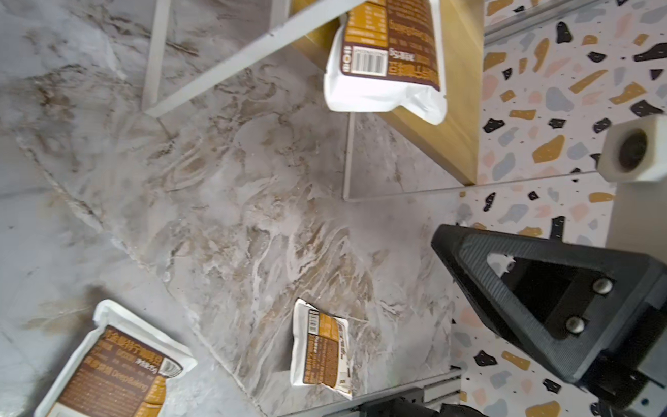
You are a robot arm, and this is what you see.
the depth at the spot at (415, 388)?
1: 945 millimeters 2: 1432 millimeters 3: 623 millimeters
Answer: 3
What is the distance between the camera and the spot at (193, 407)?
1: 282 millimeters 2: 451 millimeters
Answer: 1
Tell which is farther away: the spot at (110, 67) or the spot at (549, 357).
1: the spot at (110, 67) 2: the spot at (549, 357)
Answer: 1
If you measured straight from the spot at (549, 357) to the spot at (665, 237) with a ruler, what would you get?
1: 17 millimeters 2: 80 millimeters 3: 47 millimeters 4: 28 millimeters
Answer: 2
